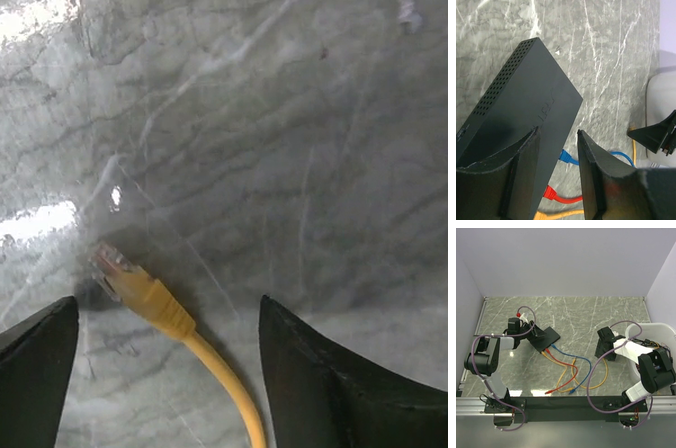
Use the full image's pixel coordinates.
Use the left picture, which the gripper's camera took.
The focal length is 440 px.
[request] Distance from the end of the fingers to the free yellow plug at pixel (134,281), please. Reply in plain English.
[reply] Straight-line range from the fingertips to the free yellow plug at pixel (134,281): 1.6 cm.
